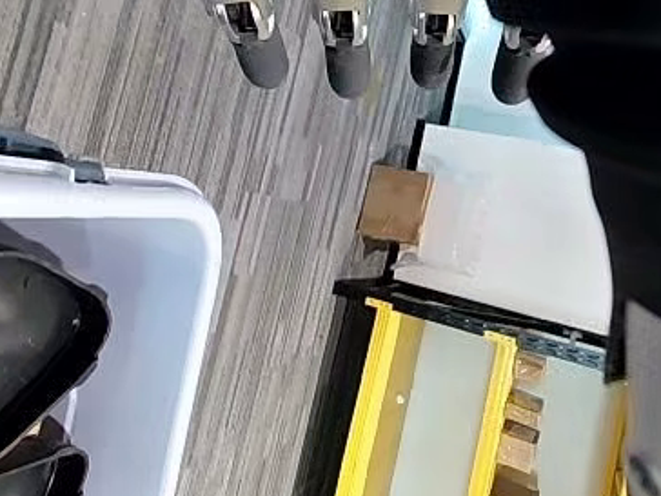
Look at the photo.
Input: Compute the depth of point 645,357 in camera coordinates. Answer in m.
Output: 0.065
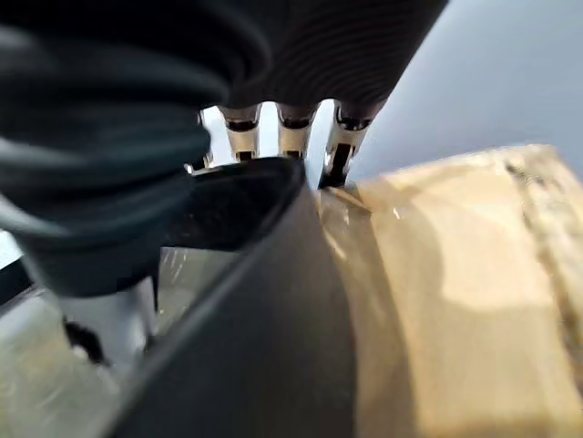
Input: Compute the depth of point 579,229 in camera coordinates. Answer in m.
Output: 0.102
